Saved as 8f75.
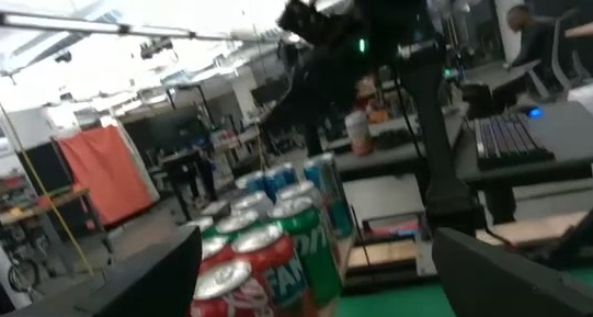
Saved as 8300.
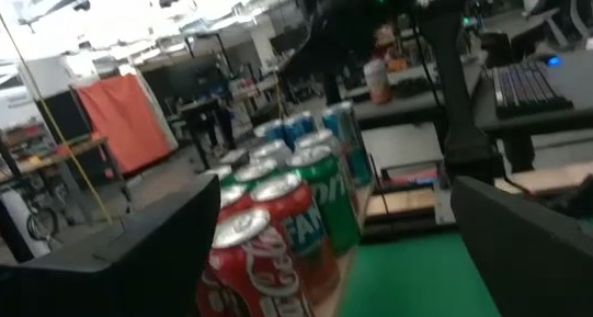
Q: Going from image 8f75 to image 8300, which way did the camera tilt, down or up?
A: down
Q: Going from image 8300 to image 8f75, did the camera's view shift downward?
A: no
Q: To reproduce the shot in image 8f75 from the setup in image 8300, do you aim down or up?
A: up
